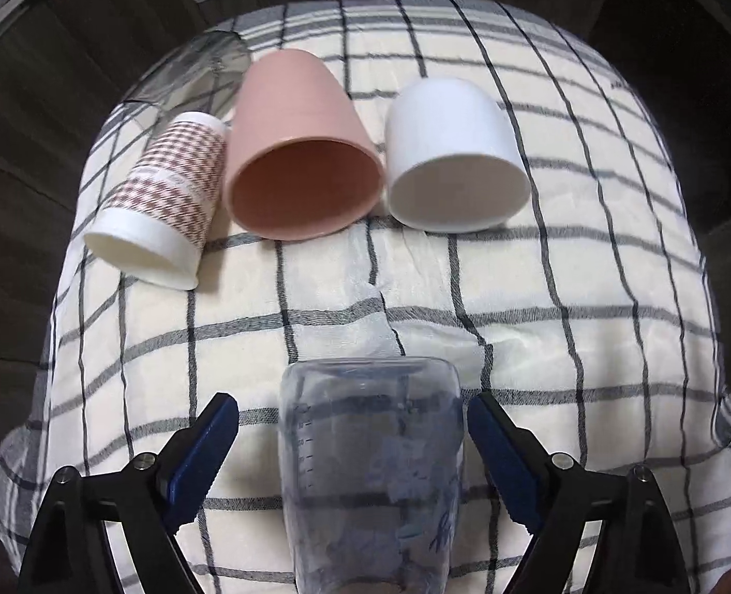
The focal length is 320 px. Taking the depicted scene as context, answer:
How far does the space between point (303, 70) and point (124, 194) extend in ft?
0.365

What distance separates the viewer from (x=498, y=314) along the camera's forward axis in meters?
0.158

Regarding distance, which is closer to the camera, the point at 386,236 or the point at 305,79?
the point at 305,79

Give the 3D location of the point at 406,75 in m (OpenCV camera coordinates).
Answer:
(0.034, -0.171, 0.202)

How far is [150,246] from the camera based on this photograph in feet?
0.383

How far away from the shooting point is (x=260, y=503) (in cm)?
14.1

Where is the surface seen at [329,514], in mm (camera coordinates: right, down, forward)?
(-12, 75, 91)

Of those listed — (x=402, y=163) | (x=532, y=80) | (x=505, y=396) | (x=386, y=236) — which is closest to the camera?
(x=402, y=163)

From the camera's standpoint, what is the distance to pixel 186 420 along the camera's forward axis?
15.4cm

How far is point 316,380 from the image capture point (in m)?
0.105

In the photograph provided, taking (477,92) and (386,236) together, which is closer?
(477,92)

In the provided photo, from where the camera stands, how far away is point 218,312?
0.551 feet

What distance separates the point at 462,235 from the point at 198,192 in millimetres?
145

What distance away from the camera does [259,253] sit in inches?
6.87

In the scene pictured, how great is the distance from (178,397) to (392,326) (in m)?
0.131

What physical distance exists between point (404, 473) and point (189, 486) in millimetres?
68

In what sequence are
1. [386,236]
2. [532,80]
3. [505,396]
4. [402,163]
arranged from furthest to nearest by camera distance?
[532,80] > [386,236] > [505,396] > [402,163]

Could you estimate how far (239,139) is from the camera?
0.388ft

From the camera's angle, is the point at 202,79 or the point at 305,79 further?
the point at 202,79

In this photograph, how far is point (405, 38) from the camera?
8.44 inches

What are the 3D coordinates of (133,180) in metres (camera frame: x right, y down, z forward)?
(-0.116, -0.061, 0.122)

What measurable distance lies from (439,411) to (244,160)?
11.8 cm

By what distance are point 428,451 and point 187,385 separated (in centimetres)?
13.9
